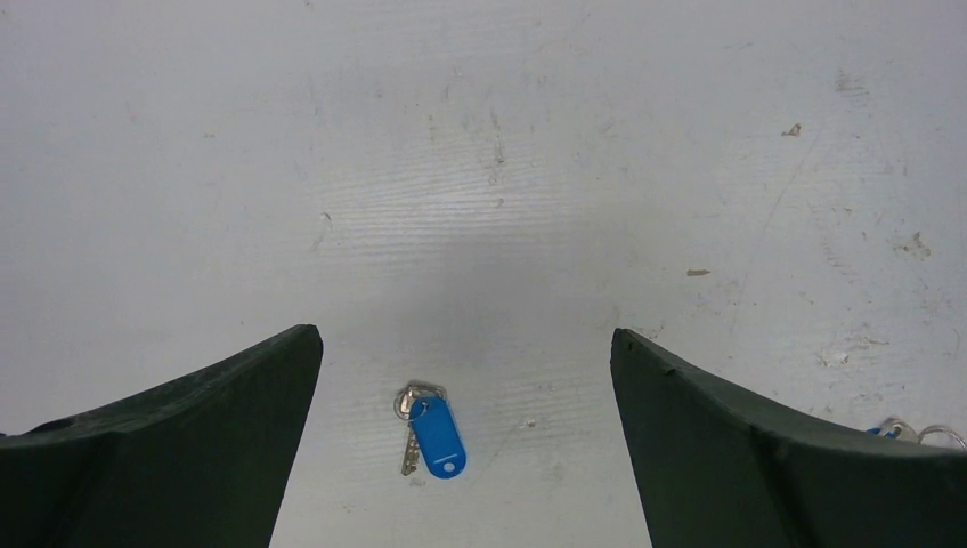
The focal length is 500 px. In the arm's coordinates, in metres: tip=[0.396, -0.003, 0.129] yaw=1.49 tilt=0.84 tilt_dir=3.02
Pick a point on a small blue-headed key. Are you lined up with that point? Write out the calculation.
Small blue-headed key: pixel (431, 417)
Going straight down, the gripper lands at: (464, 300)
Error right in the image ≈ -0.017 m
Error up in the image ≈ -0.064 m
Image right, in the arm's axes = (cos(yaw), sin(yaw)) = (cos(1.49), sin(1.49)) = (0.081, 0.997)
Image up, in the arm's axes = (-sin(yaw), cos(yaw)) = (-0.997, 0.081)
Move = error right × image right + error up × image up = -0.017 × (0.081, 0.997) + (-0.064) × (-0.997, 0.081) = (0.062, -0.022) m
Target = tip + move = (0.396, -0.003) + (0.062, -0.022) = (0.458, -0.025) m
Distance to move = √(0.062² + (-0.022)²) = 0.066 m
Lined up (within 0.02 m)? 0.066 ≥ 0.02, so no
